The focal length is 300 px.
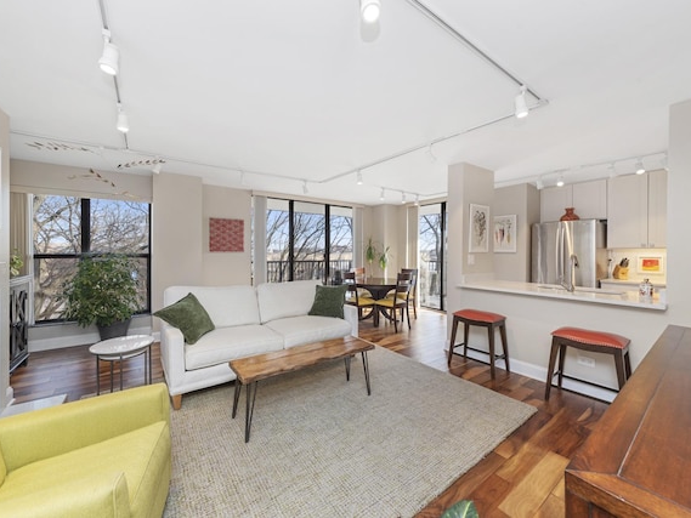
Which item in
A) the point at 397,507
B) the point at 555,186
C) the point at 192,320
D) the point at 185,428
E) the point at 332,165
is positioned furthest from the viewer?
the point at 555,186

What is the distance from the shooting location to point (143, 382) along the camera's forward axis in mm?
2834

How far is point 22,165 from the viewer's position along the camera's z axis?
367 centimetres

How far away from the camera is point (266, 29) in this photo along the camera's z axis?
1527 mm

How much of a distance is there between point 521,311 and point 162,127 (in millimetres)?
4051

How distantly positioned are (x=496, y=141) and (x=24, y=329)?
5.67 m

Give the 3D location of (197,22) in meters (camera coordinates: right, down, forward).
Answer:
(-0.74, -1.19, 1.47)

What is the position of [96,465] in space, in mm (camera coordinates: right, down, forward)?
(-998, 827, 1175)

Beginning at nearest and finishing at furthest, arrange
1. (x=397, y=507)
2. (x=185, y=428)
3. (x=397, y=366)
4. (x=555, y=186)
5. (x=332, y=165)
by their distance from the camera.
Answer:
(x=397, y=507)
(x=185, y=428)
(x=397, y=366)
(x=332, y=165)
(x=555, y=186)

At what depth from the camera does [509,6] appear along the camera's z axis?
4.54ft

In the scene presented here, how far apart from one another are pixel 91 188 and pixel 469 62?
4800 mm

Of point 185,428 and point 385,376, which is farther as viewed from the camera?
point 385,376

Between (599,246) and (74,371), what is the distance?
7.01m

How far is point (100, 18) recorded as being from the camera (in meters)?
1.47

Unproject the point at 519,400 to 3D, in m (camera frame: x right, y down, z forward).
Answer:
(1.51, 1.24, 2.58)

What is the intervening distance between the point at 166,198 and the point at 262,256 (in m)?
2.03

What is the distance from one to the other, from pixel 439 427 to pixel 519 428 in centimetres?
59

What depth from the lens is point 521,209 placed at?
4.97m

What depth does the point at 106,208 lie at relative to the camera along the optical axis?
169 inches

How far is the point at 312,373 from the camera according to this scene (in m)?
3.10

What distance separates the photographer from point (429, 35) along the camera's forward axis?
156 cm

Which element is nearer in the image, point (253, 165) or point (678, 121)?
point (678, 121)

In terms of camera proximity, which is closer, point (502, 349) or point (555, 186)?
point (502, 349)
